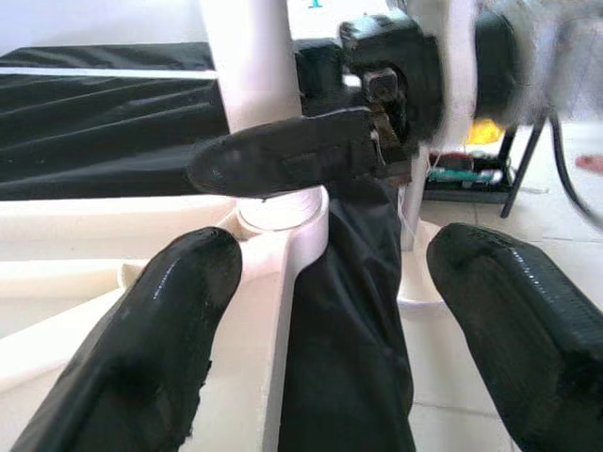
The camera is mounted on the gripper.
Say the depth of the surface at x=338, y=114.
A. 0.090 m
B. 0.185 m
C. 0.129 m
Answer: C.
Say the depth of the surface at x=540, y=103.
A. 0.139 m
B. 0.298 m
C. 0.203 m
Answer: A.
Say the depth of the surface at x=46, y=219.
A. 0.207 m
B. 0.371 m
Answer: A.
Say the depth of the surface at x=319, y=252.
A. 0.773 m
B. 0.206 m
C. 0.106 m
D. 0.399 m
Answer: B.
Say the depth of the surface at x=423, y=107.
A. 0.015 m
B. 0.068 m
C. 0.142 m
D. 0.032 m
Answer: C.
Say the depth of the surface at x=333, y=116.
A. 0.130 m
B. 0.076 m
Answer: A.
